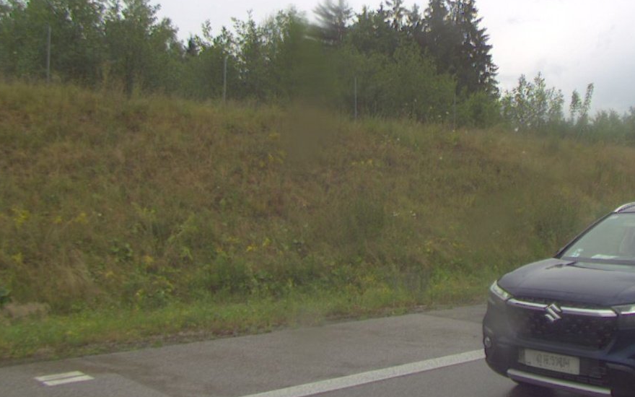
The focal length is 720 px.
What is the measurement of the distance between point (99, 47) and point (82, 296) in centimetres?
946

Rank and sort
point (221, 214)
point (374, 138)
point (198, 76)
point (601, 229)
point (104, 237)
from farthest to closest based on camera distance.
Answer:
point (198, 76) → point (374, 138) → point (221, 214) → point (104, 237) → point (601, 229)

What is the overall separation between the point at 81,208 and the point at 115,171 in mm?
2210

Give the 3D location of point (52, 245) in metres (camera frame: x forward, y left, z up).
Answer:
(12.13, 4.43, -0.77)

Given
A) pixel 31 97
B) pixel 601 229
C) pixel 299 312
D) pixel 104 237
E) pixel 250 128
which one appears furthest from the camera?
pixel 250 128

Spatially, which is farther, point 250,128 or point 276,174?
point 250,128

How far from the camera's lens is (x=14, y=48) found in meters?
18.9

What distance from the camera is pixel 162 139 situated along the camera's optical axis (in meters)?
16.8

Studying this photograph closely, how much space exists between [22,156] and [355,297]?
7322 mm

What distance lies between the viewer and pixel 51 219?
1281 centimetres

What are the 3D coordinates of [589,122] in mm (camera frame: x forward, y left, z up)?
(36806, -14154, 3800)

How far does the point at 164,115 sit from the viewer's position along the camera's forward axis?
1785 cm

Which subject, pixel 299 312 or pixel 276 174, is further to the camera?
pixel 276 174

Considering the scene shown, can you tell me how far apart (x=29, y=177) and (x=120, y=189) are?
1.63 metres

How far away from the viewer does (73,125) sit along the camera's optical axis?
627 inches

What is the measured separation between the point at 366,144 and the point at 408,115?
3.91 meters

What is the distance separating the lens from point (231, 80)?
79.2ft

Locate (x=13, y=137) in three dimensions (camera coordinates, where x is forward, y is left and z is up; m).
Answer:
(14.69, 6.13, 1.19)

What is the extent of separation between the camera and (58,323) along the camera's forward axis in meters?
9.37

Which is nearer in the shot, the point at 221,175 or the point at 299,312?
the point at 299,312

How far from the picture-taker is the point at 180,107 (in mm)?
18480

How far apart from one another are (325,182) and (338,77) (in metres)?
10.2

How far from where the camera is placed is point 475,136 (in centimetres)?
2617
